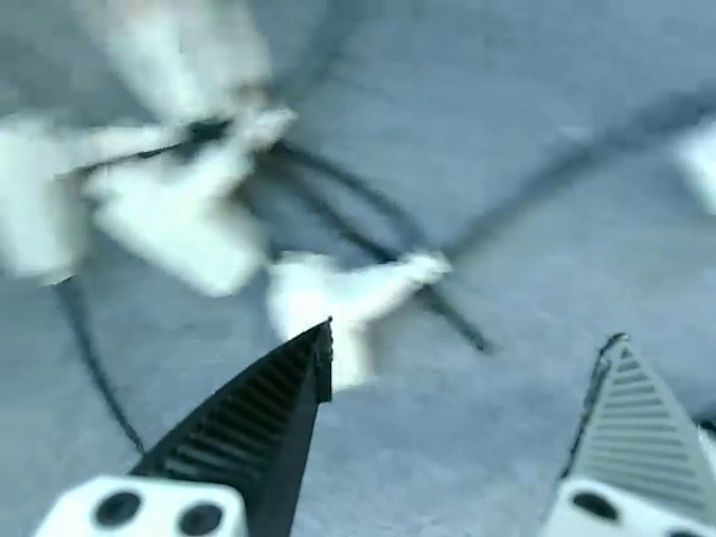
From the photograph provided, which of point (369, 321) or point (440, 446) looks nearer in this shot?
point (369, 321)

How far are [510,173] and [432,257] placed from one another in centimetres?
4.4

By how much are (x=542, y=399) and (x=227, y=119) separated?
190mm

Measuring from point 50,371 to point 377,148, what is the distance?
0.185m

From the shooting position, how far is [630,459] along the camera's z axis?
0.273 feet

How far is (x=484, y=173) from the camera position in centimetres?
19.1

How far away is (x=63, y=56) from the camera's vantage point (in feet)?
0.570

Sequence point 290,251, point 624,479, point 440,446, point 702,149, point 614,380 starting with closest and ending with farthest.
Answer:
1. point 624,479
2. point 614,380
3. point 702,149
4. point 290,251
5. point 440,446

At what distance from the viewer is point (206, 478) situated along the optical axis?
0.270 feet

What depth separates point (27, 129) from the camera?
169mm

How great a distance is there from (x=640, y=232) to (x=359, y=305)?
0.117m

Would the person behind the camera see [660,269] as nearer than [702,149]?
No

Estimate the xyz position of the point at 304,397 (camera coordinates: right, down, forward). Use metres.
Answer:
(-0.011, 0.028, 0.110)

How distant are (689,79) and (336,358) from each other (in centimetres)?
16.0

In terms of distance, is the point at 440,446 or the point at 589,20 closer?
the point at 589,20

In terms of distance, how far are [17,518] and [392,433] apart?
227 mm

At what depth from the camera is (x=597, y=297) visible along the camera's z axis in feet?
0.712

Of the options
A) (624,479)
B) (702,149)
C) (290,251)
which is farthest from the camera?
(290,251)

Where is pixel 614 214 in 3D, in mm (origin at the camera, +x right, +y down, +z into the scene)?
(101, -22, 199)

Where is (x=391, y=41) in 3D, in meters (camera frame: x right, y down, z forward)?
(0.012, -0.076, 0.170)

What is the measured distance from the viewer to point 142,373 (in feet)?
0.781

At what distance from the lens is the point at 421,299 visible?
0.217 meters

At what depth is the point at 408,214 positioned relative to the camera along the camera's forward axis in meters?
0.199
